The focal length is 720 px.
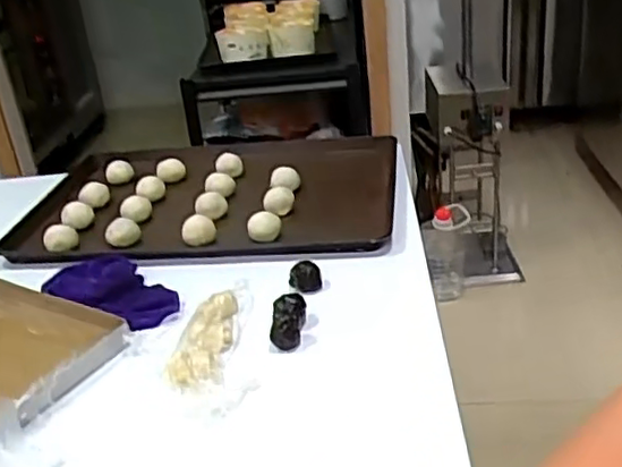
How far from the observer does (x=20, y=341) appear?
904 millimetres

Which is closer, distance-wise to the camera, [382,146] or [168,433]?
[168,433]

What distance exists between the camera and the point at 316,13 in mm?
2460

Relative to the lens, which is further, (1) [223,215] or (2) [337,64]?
(2) [337,64]

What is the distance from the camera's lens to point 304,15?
243.7 centimetres

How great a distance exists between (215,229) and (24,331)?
328 millimetres

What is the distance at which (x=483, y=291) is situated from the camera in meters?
2.431

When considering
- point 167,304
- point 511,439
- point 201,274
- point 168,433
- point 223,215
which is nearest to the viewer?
point 168,433

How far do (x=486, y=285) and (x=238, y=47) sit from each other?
1.133 m

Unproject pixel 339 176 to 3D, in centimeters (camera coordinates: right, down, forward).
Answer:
(4.8, -9.8, 122.2)

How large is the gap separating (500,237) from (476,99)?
0.553 metres

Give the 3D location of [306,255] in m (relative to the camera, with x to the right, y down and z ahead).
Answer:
(-0.006, 0.031, 1.019)

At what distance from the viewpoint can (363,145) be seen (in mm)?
1376

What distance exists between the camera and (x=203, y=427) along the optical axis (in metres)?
0.728

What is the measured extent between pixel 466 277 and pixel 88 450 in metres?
1.870

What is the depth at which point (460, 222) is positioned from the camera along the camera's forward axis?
2.286 meters

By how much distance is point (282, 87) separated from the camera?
7.105 feet

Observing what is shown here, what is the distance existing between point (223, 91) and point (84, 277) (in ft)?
4.509

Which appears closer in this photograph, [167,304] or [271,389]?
[271,389]

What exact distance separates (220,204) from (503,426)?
3.750ft

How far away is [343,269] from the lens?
97.3 cm

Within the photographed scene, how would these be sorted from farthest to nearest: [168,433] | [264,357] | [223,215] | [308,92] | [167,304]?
[308,92] > [223,215] > [167,304] > [264,357] > [168,433]

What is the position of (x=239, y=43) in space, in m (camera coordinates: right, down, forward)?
(-0.224, -0.596, 2.253)
